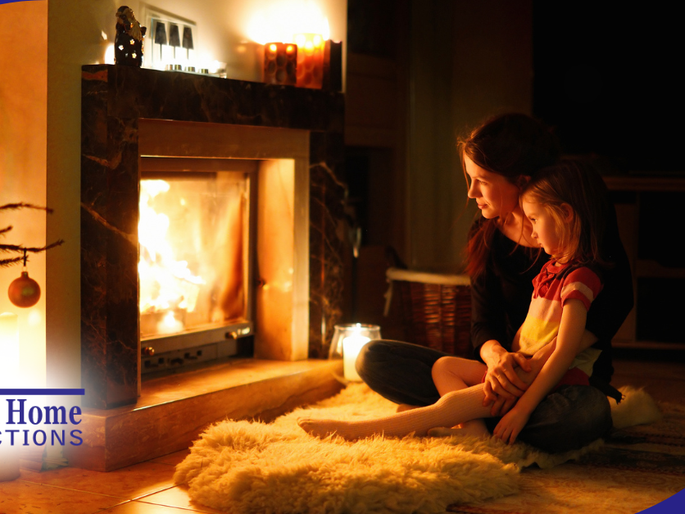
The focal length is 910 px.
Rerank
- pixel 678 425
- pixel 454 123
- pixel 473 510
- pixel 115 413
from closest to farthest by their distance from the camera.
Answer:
pixel 473 510 < pixel 115 413 < pixel 678 425 < pixel 454 123

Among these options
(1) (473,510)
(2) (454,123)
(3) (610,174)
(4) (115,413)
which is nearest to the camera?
(1) (473,510)

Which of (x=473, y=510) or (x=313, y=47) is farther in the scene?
(x=313, y=47)

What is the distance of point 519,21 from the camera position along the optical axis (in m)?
4.30

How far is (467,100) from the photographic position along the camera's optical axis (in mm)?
4434

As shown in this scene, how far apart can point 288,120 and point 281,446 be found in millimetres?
1106

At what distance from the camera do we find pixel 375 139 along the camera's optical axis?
417 centimetres

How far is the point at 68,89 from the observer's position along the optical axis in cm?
212

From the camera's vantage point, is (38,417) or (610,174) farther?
(610,174)

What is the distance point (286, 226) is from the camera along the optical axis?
2873mm

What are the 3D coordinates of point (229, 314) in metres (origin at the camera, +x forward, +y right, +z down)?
(2.85, -0.36, 0.18)

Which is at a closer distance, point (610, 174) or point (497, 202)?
point (497, 202)

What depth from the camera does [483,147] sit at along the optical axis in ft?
7.15

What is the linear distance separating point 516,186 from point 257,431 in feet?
2.79

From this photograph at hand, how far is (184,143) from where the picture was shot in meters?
2.43

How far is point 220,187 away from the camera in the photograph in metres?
2.75

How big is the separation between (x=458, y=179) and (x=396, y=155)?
0.34m

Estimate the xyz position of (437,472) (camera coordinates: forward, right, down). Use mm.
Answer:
(1877, 195, 441)

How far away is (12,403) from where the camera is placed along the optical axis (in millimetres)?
2067

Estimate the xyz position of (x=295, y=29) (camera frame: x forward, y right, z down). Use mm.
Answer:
(2906, -151, -729)

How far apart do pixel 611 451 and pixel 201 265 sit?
125cm

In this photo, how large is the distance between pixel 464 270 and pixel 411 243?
179 cm

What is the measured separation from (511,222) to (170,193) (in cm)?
94
